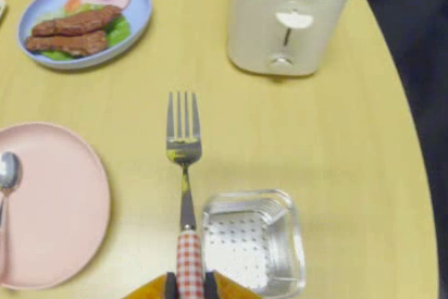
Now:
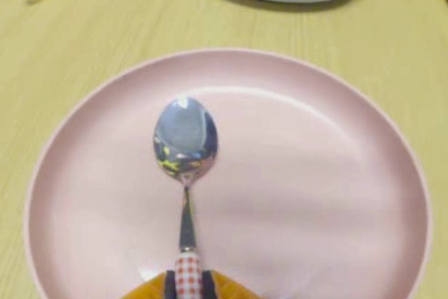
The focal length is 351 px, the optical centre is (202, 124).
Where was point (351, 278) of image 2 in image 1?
[80, 240]
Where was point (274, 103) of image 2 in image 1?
[52, 149]
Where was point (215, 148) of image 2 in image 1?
[19, 179]
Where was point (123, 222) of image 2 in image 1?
out of view
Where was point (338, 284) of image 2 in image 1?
[74, 242]
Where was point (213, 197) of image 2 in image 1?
[23, 201]
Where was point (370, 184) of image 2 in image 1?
[95, 192]
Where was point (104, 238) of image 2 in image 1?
out of view
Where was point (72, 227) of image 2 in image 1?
out of view
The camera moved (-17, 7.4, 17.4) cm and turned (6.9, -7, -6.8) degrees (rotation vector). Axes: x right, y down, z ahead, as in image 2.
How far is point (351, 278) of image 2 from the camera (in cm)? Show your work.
In image 1: (80, 240)
Lens distortion: too large to triangulate
Estimated depth ~ 13.9 cm
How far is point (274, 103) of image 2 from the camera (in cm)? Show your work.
In image 1: (52, 149)
Lens distortion: too large to triangulate
Estimated depth ~ 20.5 cm
